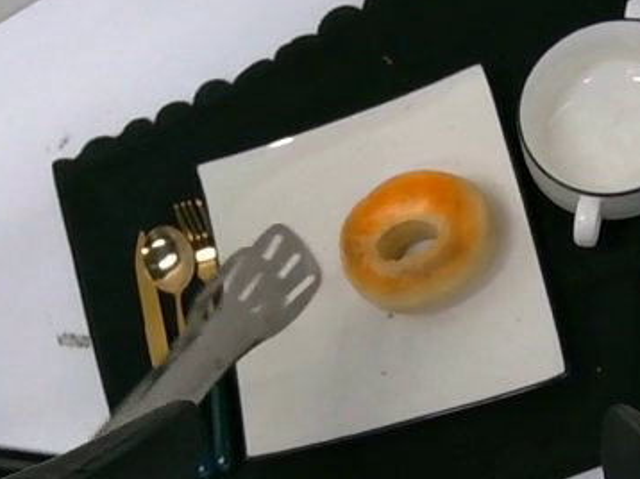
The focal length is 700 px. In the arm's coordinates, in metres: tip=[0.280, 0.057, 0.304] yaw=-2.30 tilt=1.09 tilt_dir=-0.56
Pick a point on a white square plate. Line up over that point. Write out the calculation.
White square plate: at (376, 376)
Where the gripper would land: (564, 453)
Error right in the image ≈ -0.115 m
Error up in the image ≈ 0.049 m
Image right, in the arm's axes = (cos(yaw), sin(yaw)) = (cos(-2.30), sin(-2.30)) = (-0.666, -0.746)
Image up, in the arm's axes = (-sin(yaw), cos(yaw)) = (0.746, -0.666)
Move = error right × image right + error up × image up = -0.115 × (-0.666, -0.746) + 0.049 × (0.746, -0.666) = (0.113, 0.053) m
New position = tip + move = (0.280, 0.057) + (0.113, 0.053) = (0.393, 0.110) m
Distance to move = √(0.113² + 0.053²) = 0.125 m
Already lined up (within 0.02 m)? 0.125 ≥ 0.02, so no
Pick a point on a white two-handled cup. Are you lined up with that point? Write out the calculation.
White two-handled cup: at (615, 111)
Where the gripper would land: (564, 453)
Error right in the image ≈ 0.039 m
Error up in the image ≈ 0.204 m
Image right, in the arm's axes = (cos(yaw), sin(yaw)) = (cos(-2.30), sin(-2.30)) = (-0.666, -0.746)
Image up, in the arm's axes = (-sin(yaw), cos(yaw)) = (0.746, -0.666)
Move = error right × image right + error up × image up = 0.039 × (-0.666, -0.746) + 0.204 × (0.746, -0.666) = (0.126, -0.165) m
New position = tip + move = (0.280, 0.057) + (0.126, -0.165) = (0.406, -0.108) m
Distance to move = √(0.126² + (-0.165)²) = 0.208 m
Lined up (within 0.02 m)? 0.208 ≥ 0.02, so no
